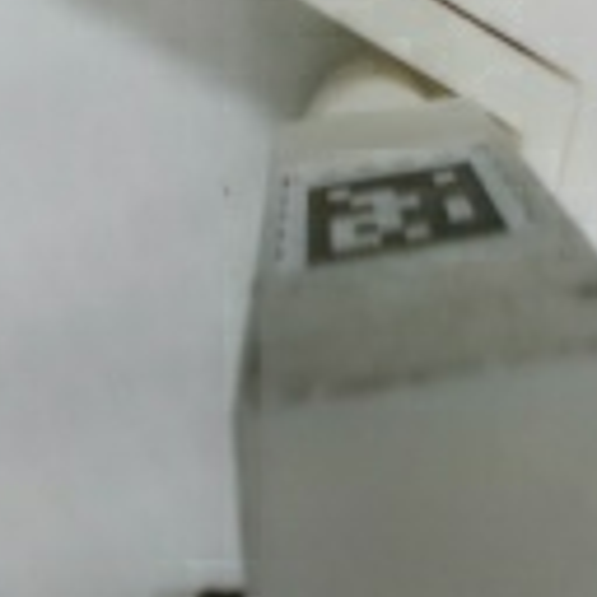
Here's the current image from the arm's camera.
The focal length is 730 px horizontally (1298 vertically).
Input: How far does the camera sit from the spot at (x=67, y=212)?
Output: approximately 15.0 cm
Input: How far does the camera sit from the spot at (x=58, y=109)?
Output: approximately 14.7 cm
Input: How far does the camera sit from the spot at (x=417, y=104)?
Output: approximately 12.1 cm
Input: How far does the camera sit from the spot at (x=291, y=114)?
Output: approximately 14.5 cm
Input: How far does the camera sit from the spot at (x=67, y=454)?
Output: approximately 15.7 cm
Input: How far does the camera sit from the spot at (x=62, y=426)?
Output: approximately 15.6 cm
